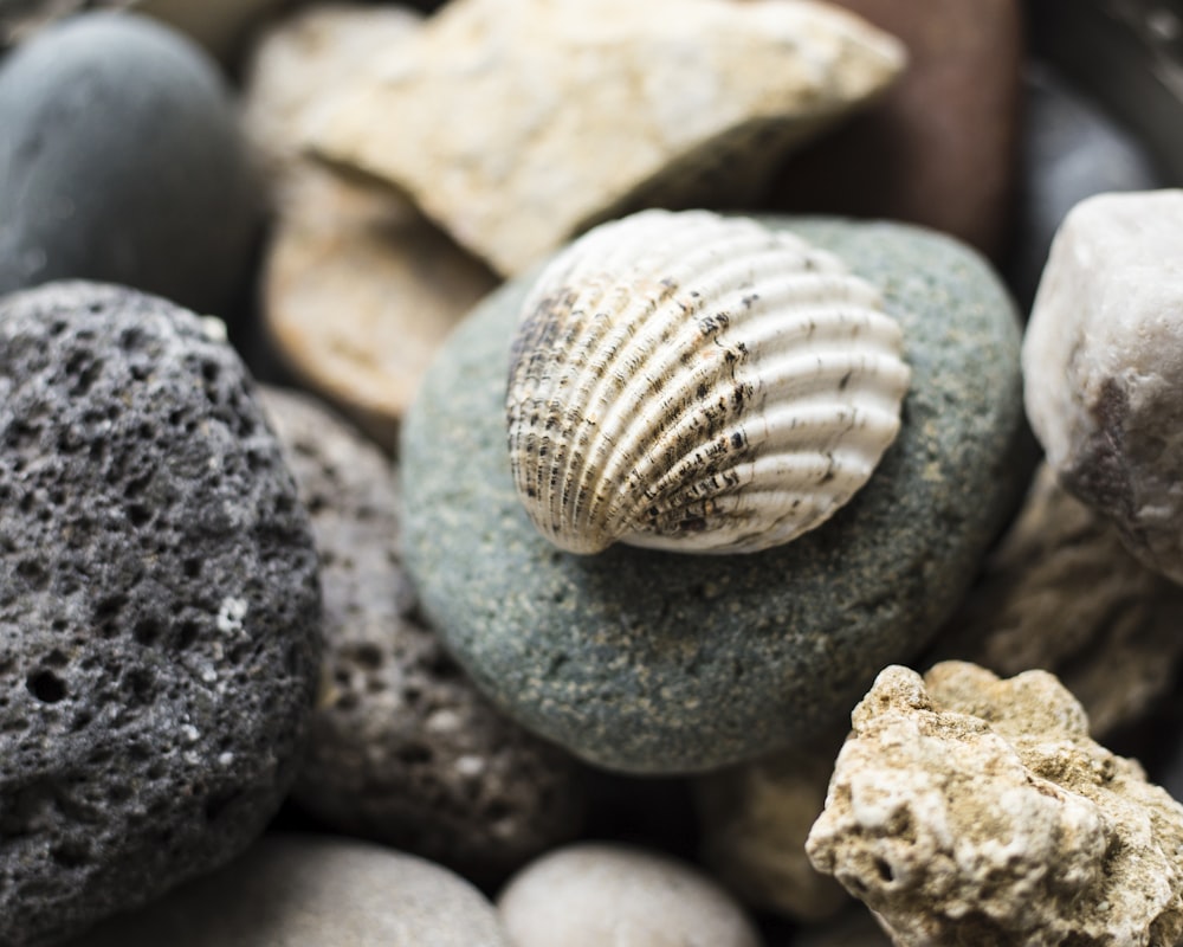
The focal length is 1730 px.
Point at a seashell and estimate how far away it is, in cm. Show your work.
Pixel: (698, 385)
Edge pixels: (506, 413), (897, 356)
Apparent size = √((897 - 506)² + (413 - 356)²) = 395 px
Real size ≈ 2.9 cm
Depth = focal length × real size / apparent size = 1730 × 2.9 / 395 = 12.7 cm
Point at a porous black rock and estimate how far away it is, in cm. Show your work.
Pixel: (407, 687)
Edge pixels: (276, 388), (489, 882)
Apparent size = √((489 - 276)² + (882 - 388)²) = 538 px
Real size ≈ 4.6 cm
Depth = focal length × real size / apparent size = 1730 × 4.6 / 538 = 14.8 cm
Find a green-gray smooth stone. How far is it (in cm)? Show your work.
Pixel: (734, 611)
Edge pixels: (450, 644), (1017, 426)
Apparent size = √((1017 - 450)² + (644 - 426)²) = 607 px
Real size ≈ 4.8 cm
Depth = focal length × real size / apparent size = 1730 × 4.8 / 607 = 13.7 cm
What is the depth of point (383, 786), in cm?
14.6
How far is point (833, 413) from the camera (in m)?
0.128
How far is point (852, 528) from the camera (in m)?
0.133
